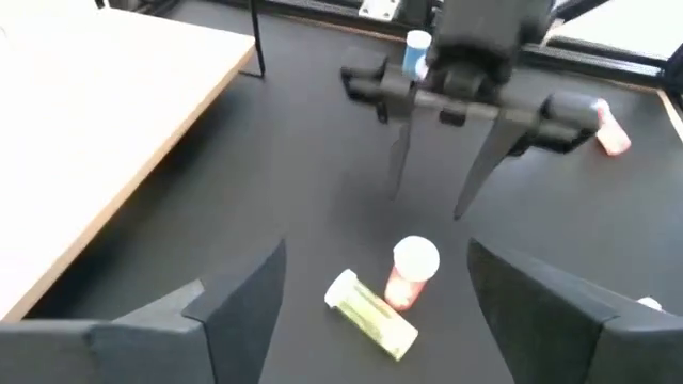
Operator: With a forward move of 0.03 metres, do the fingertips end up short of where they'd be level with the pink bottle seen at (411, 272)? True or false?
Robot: true
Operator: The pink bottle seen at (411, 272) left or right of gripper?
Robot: right
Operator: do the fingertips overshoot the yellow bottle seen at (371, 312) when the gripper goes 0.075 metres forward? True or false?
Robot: false
